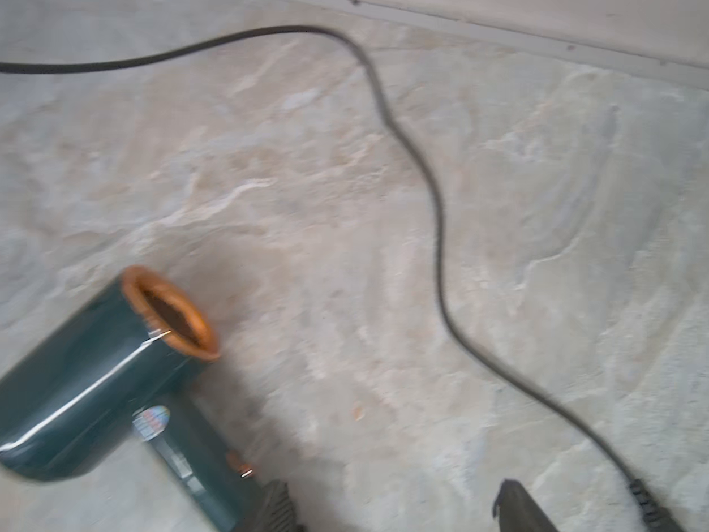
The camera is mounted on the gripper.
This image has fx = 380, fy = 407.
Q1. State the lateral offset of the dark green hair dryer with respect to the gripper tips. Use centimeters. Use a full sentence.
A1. The left/right displacement of the dark green hair dryer relative to the tool tip is 15.9 centimetres left.

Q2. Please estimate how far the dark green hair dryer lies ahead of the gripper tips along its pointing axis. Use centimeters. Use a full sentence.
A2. Projected onto the approach axis, the distance from the fingertips to the dark green hair dryer comes to 10.4 centimetres.

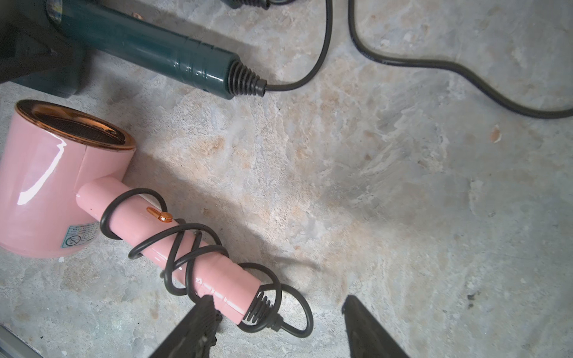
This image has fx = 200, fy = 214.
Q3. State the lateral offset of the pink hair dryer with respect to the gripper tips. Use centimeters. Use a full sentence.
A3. The left/right displacement of the pink hair dryer relative to the tool tip is 15.9 centimetres left.

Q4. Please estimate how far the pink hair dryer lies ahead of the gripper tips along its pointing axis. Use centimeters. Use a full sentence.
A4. Projected onto the approach axis, the distance from the fingertips to the pink hair dryer comes to 8.4 centimetres.

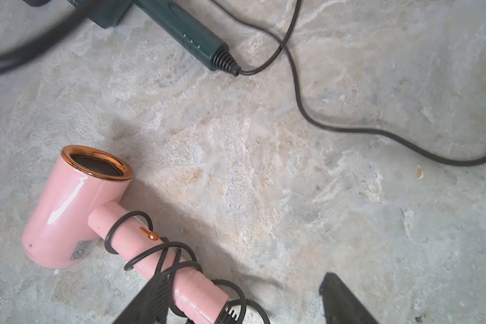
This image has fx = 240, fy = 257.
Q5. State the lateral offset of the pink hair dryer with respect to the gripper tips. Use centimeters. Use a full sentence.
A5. The left/right displacement of the pink hair dryer relative to the tool tip is 17.3 centimetres left.

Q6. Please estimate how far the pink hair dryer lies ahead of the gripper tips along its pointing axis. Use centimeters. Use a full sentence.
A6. Projected onto the approach axis, the distance from the fingertips to the pink hair dryer comes to 13.2 centimetres.

